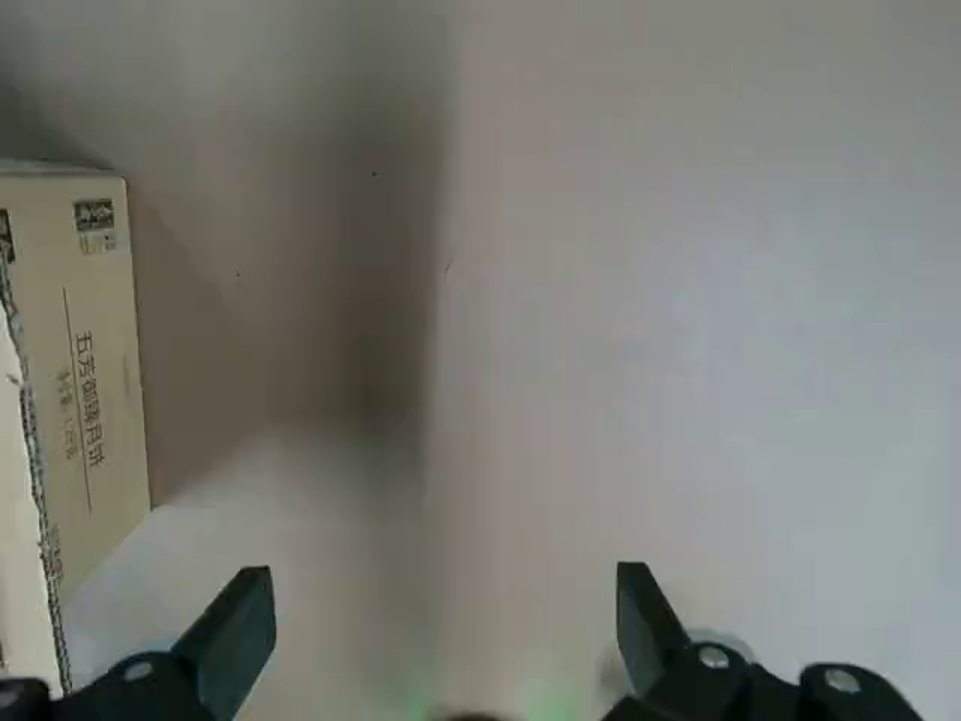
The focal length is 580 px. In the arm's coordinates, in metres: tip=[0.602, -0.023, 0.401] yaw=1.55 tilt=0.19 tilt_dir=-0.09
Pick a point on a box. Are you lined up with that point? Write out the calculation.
Box: pixel (75, 347)
Spot straight below the gripper: (479, 291)
Offset right in the picture ≈ -0.313 m
Offset up in the picture ≈ -0.024 m
Picture right, in the arm's axes = (cos(yaw), sin(yaw)) = (cos(1.55), sin(1.55)) = (0.021, 1.000)
Picture up, in the arm's axes = (-sin(yaw), cos(yaw)) = (-1.000, 0.021)
Move = offset right * picture right + offset up * picture up = -0.313 * (0.021, 1.000) + (-0.024) * (-1.000, 0.021) = (0.017, -0.314) m
Target = tip + move = (0.602, -0.023) + (0.017, -0.314) = (0.619, -0.337) m
Length of the move = sqrt(0.017^2 + (-0.314)^2) = 0.314 m
Lined up (within 0.02 m)? 0.314 >= 0.02, so no
